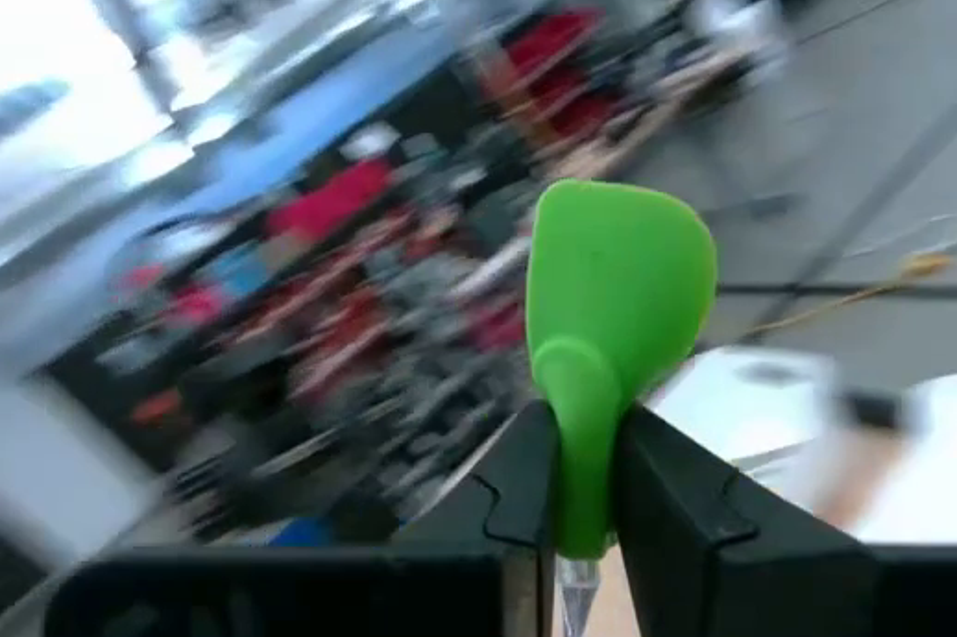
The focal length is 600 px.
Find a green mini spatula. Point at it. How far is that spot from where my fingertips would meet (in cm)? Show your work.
Where the fingertips would meet: at (577, 422), depth ~ 10.9 cm
Green mini spatula: at (619, 290), depth ~ 9.4 cm
Ahead = object depth - fingertip depth = 9.4 - 10.9 = -1.5 cm
Right of the fingertips ~ 0.5 cm
Down from the fingertips ~ -2.3 cm
Total distance = sqrt(ahead**2 + right**2 + down**2) = sqrt((-1.5)**2 + 0.5**2 + (-2.3)**2) = 2.8 cm
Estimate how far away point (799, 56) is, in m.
4.292
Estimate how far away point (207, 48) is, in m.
3.285
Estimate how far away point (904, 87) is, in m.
2.925
